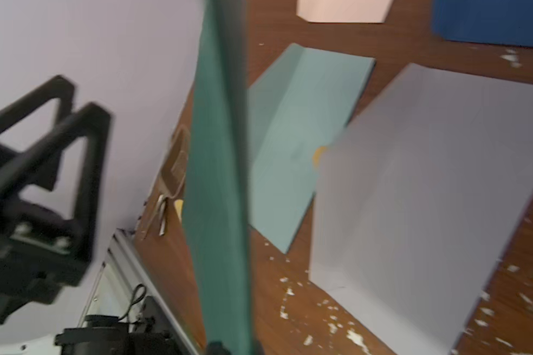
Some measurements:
The grey sheet is roughly 7in across.
